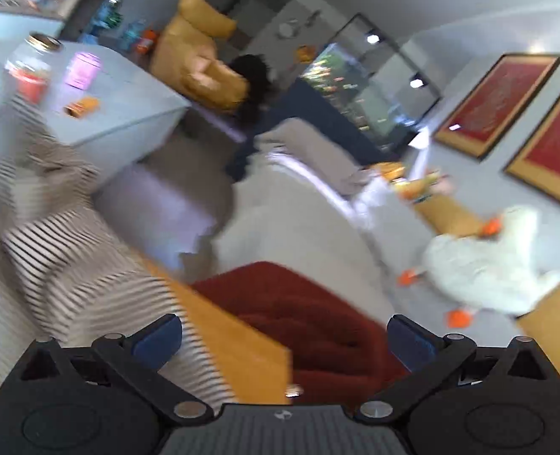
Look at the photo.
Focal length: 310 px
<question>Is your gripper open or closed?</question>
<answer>Open</answer>
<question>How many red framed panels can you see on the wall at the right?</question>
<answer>Two</answer>
<question>Distance from camera: which is greater, the spot @ <300, 315> or pixel <368, 146>? Format: JSON</question>
<answer>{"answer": "pixel <368, 146>"}</answer>
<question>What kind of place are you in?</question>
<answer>A furnished indoor room</answer>
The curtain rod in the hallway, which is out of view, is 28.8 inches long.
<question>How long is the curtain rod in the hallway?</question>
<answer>28.8 inches</answer>
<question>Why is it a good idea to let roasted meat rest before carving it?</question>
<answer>Resting helps the meat hold on to its juices when it is cut.</answer>
